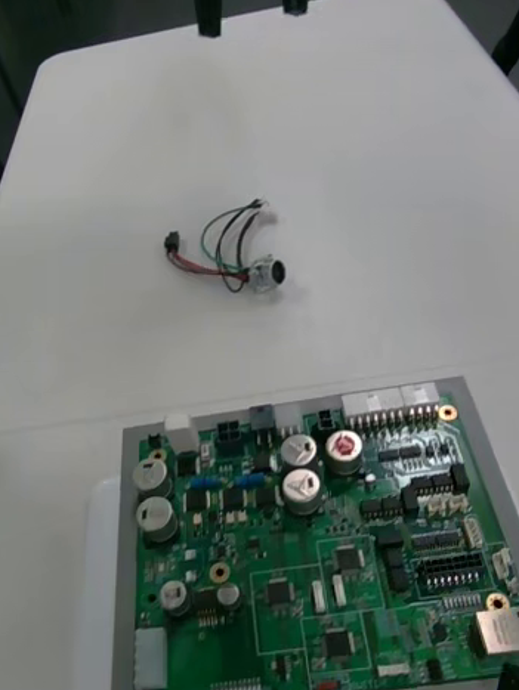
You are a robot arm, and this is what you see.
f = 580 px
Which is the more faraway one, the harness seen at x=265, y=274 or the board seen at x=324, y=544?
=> The harness.
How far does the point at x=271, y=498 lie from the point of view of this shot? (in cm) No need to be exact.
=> 28 cm.
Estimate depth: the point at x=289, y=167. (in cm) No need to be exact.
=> 75 cm.
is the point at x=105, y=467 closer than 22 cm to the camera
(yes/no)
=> No.
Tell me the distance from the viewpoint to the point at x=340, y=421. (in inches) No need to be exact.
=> 12 in.
